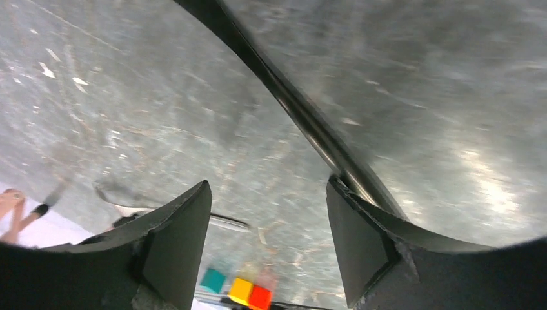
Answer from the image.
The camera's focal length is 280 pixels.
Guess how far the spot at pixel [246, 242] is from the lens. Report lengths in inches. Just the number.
10.5
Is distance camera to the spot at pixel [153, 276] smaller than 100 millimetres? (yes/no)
Yes.
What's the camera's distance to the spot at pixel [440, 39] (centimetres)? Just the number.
8.0
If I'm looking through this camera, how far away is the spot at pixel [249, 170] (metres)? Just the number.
0.169
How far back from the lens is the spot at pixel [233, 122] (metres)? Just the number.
0.141
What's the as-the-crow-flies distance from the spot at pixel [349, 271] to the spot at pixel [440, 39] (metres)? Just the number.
0.089
